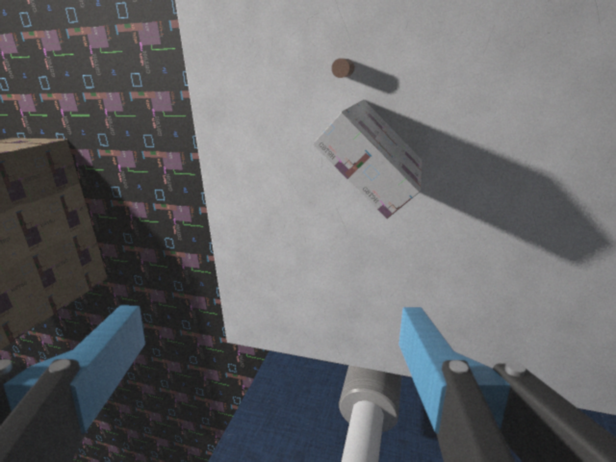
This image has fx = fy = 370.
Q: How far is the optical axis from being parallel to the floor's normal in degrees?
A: roughly 29 deg
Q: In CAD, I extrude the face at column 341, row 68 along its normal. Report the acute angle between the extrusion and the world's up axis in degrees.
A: roughly 0 deg
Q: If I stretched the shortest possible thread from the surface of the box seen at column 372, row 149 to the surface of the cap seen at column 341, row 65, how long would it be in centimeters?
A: roughly 2.8 cm
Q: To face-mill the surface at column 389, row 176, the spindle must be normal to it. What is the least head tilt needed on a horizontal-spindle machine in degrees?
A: roughly 90 deg
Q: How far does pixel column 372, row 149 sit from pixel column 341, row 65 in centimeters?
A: roughly 11.8 cm
